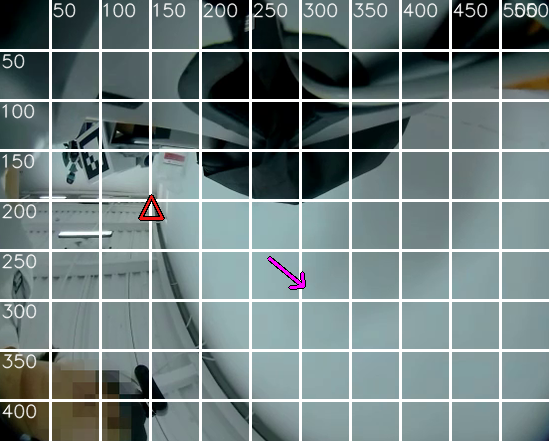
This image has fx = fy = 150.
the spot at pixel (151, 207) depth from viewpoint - 174.5 in
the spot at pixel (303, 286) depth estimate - 14.5 in
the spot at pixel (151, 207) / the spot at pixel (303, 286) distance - 237.0 in
